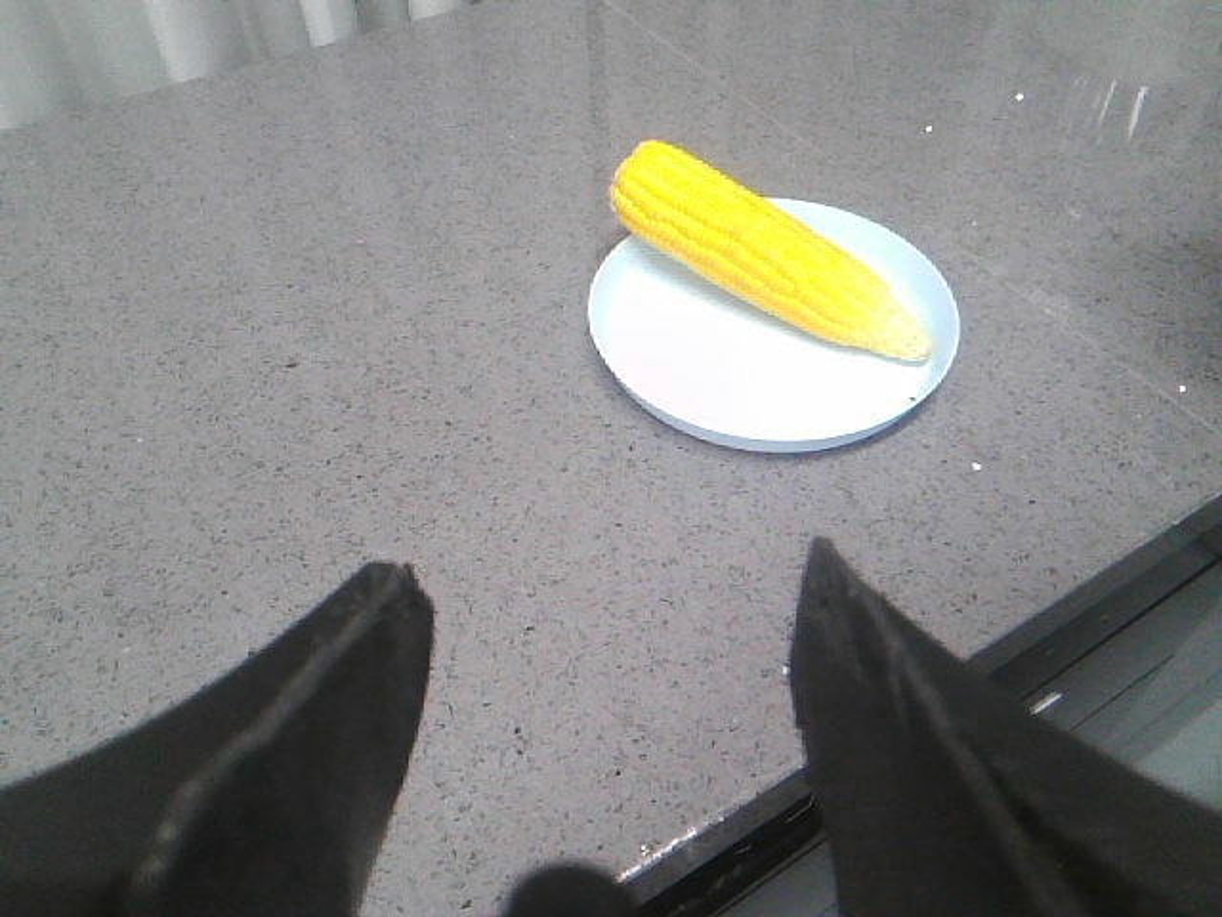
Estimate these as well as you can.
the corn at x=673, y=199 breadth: 45mm
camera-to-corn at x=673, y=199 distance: 468mm
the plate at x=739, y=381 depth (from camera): 452mm
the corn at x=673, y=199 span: 180mm
